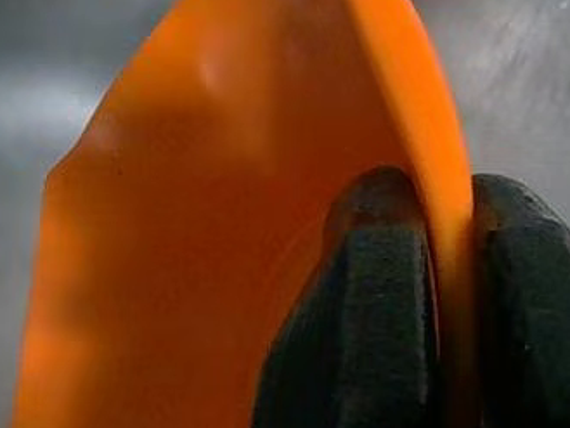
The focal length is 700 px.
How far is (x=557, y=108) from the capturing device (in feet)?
0.865

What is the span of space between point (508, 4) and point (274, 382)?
0.721 feet

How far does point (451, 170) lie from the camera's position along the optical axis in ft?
0.255

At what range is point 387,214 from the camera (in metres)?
0.077

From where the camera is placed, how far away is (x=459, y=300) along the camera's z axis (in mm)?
72

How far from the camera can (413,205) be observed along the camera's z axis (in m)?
0.079

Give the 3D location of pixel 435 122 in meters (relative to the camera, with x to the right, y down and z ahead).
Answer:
(0.018, -0.011, 0.081)

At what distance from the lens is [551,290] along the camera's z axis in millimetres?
64

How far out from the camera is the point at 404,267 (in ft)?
0.221

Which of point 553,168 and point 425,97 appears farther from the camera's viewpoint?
point 553,168

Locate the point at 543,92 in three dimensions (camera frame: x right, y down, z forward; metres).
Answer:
(0.102, -0.048, 0.262)

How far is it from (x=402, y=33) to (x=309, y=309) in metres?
0.039

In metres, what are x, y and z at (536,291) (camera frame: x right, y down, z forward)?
(0.024, 0.007, 0.064)

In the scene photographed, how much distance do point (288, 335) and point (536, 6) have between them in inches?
8.51

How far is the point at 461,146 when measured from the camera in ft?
0.264

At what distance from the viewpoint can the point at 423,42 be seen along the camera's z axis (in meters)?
0.086

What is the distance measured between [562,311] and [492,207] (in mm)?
17
